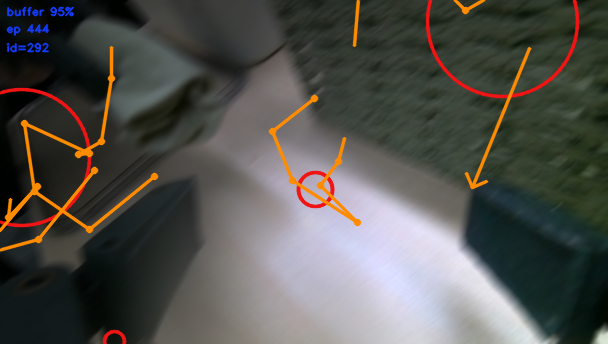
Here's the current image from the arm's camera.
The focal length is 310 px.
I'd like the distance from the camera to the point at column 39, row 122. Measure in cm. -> 37.6 cm
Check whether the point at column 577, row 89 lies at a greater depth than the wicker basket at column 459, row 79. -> no
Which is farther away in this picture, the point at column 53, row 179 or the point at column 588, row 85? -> the point at column 53, row 179
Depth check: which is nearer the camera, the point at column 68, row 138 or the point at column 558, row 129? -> the point at column 558, row 129
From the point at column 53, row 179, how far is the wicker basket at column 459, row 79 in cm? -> 33.2 cm
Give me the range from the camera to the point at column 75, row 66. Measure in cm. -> 16.6 cm
